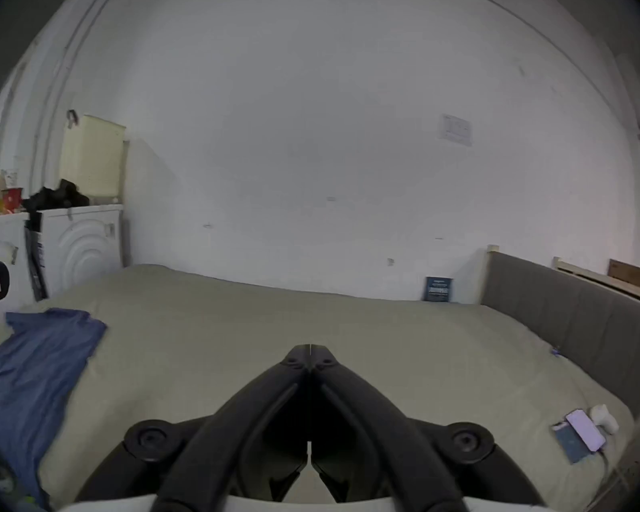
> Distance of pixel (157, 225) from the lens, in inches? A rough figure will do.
46 inches.
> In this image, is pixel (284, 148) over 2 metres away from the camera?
no
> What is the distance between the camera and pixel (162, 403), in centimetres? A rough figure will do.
I'd estimate 33 centimetres.
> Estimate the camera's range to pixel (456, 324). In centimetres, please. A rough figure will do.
84 centimetres from the camera.
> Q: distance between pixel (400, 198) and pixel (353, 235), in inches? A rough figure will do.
Estimated: 12 inches.
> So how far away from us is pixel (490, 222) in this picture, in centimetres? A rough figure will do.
Maybe 107 centimetres.
